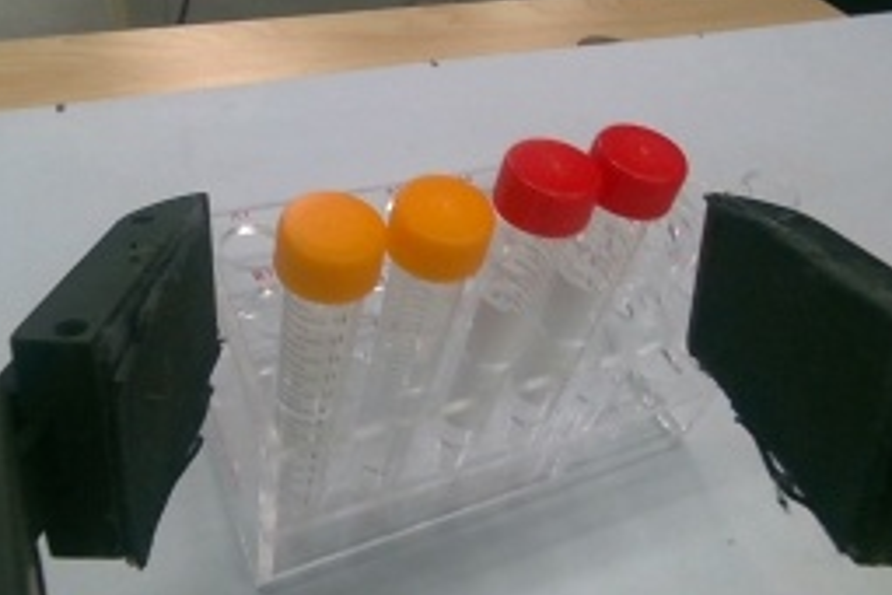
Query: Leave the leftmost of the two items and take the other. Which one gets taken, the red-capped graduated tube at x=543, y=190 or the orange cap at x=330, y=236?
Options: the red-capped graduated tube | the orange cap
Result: the red-capped graduated tube
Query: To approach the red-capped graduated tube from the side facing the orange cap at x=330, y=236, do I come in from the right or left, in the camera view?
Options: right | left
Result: left
